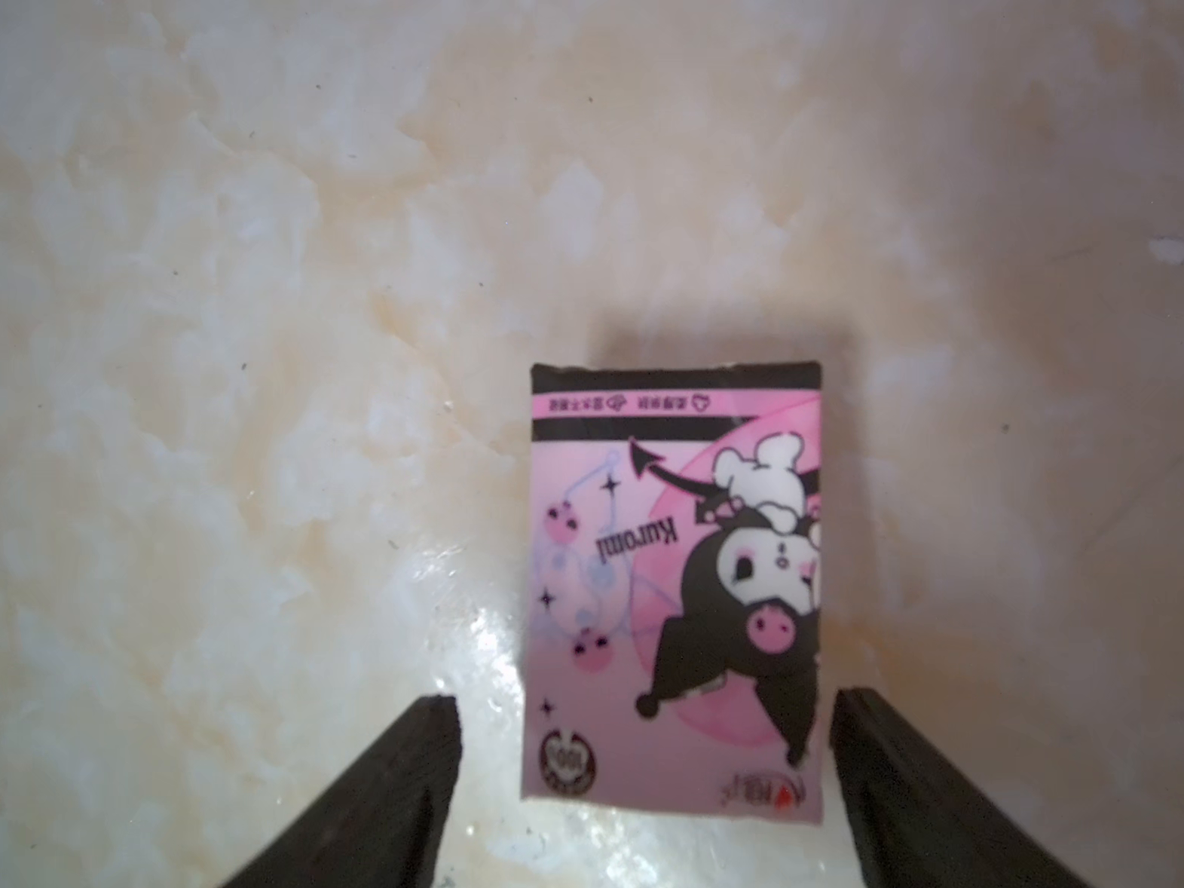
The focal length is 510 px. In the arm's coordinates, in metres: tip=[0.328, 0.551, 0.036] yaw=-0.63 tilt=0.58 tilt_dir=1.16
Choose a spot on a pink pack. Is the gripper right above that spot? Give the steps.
Pink pack: at (671, 648)
Spot straight below the gripper: (639, 736)
Gap right in the picture ≈ 0.007 m
Gap up in the picture ≈ 0.018 m
Picture right, in the arm's axes = (cos(yaw), sin(yaw)) = (cos(-0.63), sin(-0.63)) = (0.808, -0.589)
Picture up, in the arm's axes = (-sin(yaw), cos(yaw)) = (0.589, 0.808)
Move = gap right × picture right + gap up × picture up = 0.007 × (0.808, -0.589) + 0.018 × (0.589, 0.808) = (0.016, 0.010) m
Goal = tip + move = (0.328, 0.551) + (0.016, 0.010) = (0.344, 0.561) m
Distance to move = √(0.016² + 0.010²) = 0.019 m
Lined up (within 0.02 m)? 0.019 < 0.02, so yes
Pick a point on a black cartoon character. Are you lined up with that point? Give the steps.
Black cartoon character: at (748, 626)
Spot straight below the gripper: (639, 736)
Gap right in the picture ≈ 0.019 m
Gap up in the picture ≈ 0.021 m
Picture right, in the arm's axes = (cos(yaw), sin(yaw)) = (cos(-0.63), sin(-0.63)) = (0.808, -0.589)
Picture up, in the arm's axes = (-sin(yaw), cos(yaw)) = (0.589, 0.808)
Move = gap right × picture right + gap up × picture up = 0.019 × (0.808, -0.589) + 0.021 × (0.589, 0.808) = (0.028, 0.006) m
Goal = tip + move = (0.328, 0.551) + (0.028, 0.006) = (0.356, 0.557) m
Distance to move = √(0.028² + 0.006²) = 0.029 m
Lined up (within 0.02 m)? 0.029 ≥ 0.02, so no
